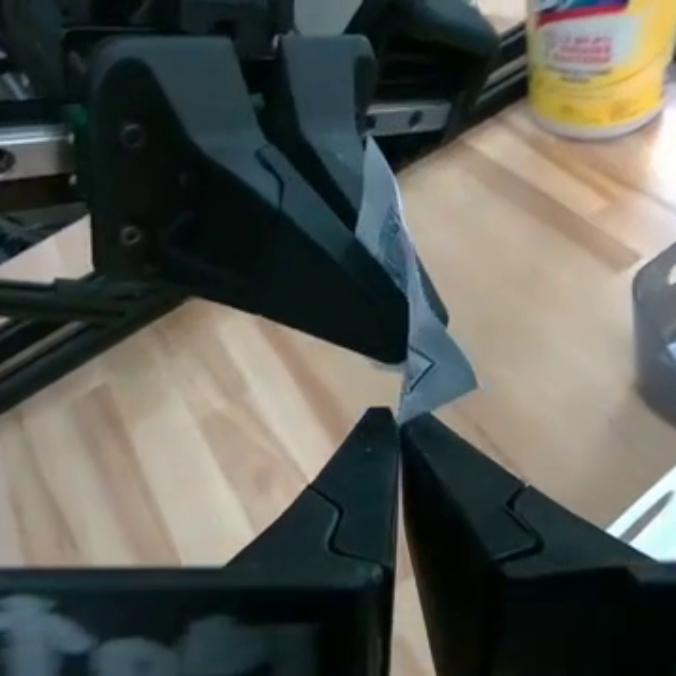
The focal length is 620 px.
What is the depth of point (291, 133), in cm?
13.6
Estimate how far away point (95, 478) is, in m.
0.40
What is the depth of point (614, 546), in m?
0.06
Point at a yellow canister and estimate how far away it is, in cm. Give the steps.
Pixel: (601, 40)
Edge pixels: (529, 69), (665, 69)
Size in the image = 665 - 529 = 136 px
Physical size: about 9.7 cm
Distance = focal length * physical size / size in the image = 620 * 9.7 / 136 = 44.2 cm
